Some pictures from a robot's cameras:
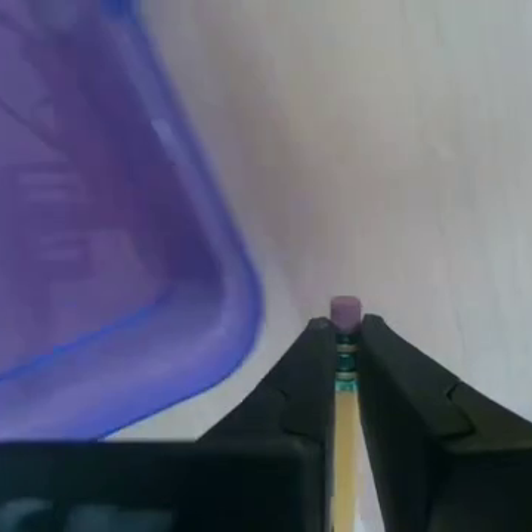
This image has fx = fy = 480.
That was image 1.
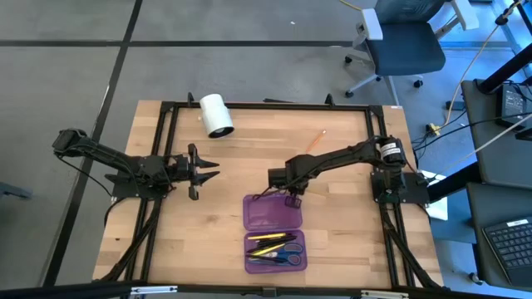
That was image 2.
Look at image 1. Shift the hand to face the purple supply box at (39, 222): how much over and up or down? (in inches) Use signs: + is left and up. 2.9, 0.9
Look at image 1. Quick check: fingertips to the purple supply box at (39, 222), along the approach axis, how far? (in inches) 0.8
